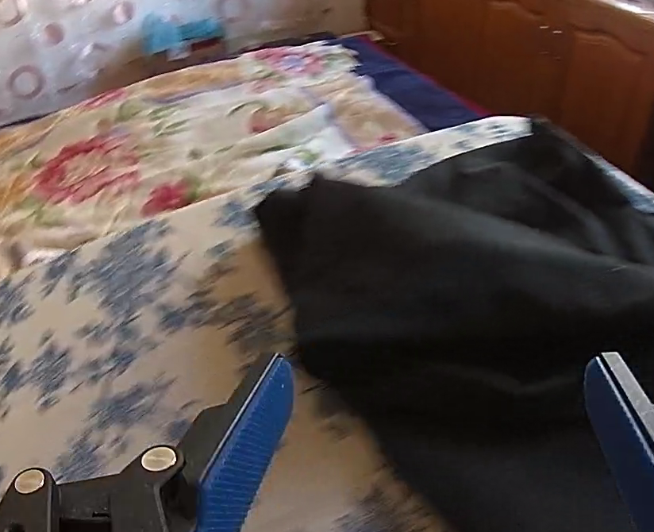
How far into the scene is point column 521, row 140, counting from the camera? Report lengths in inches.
13.7 in
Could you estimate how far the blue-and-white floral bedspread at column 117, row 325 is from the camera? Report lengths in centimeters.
27.2 cm
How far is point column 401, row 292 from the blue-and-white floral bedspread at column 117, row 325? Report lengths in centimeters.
16.8 cm
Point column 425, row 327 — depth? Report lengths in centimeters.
21.6 cm
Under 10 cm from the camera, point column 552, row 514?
No
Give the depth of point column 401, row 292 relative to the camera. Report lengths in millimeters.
230 mm
